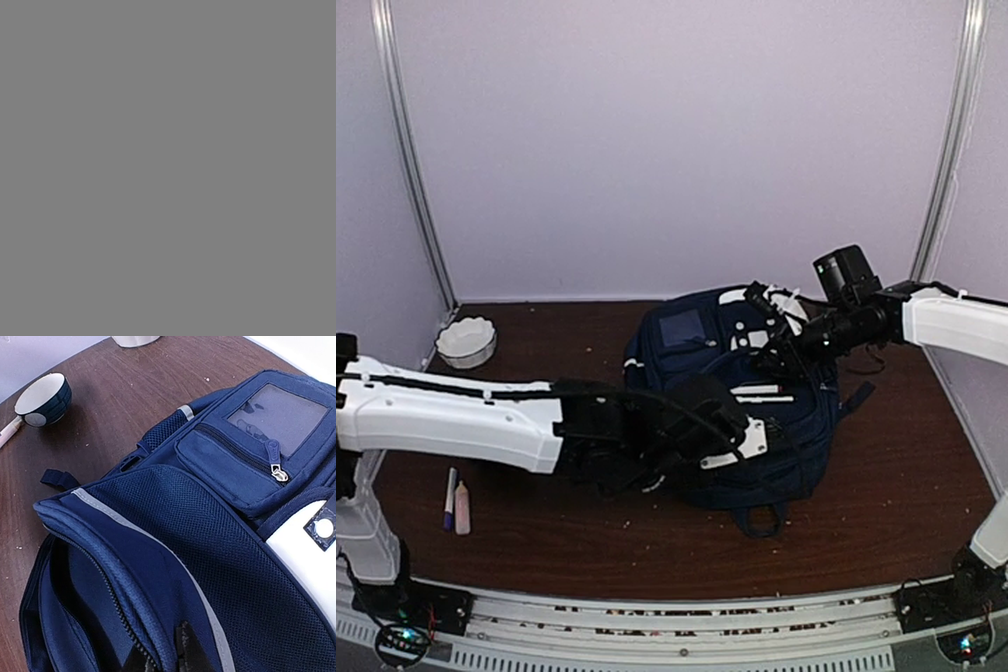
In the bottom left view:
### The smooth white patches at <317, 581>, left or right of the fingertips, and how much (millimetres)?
97 millimetres to the right.

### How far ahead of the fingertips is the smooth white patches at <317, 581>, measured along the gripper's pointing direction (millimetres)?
About 32 millimetres.

